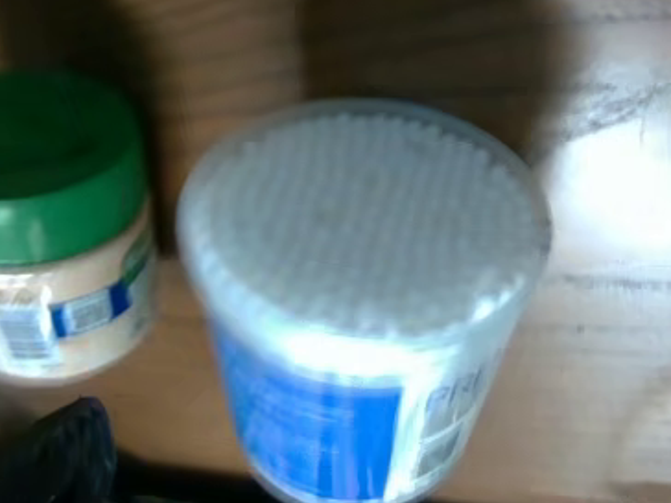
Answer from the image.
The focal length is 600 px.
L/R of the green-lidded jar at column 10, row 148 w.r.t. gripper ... Left
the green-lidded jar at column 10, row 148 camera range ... 0.161 m
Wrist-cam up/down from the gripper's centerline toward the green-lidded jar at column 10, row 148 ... Up
